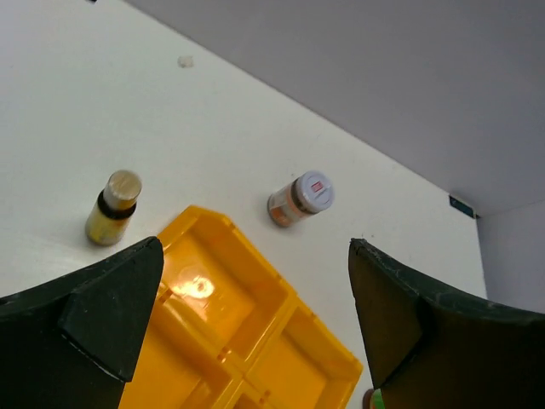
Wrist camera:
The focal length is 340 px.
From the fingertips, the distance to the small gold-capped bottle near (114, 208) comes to 8.1 inches.
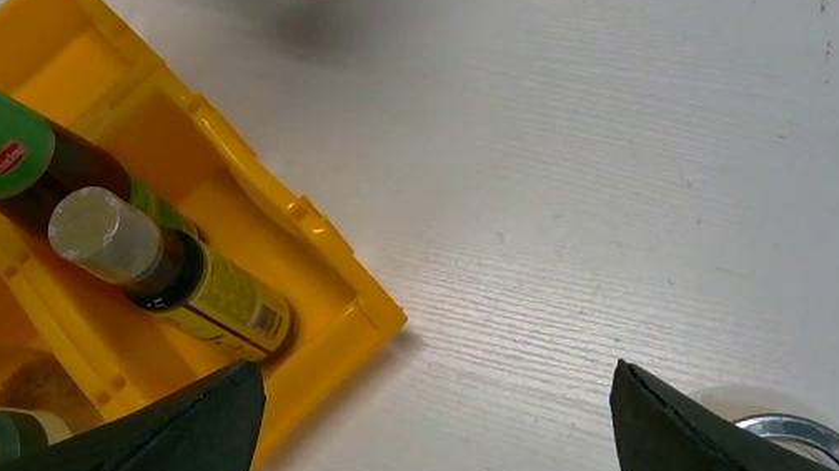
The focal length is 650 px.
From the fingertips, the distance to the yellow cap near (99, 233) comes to 5.9 inches.
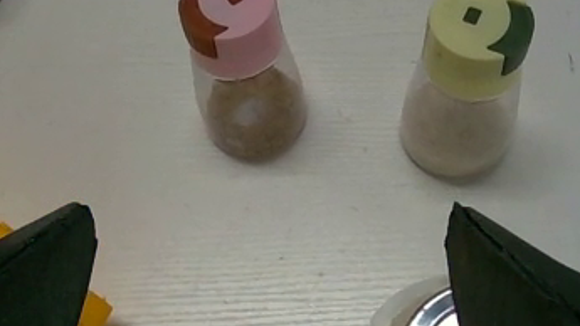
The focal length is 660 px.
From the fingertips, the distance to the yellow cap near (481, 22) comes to 7.3 inches.
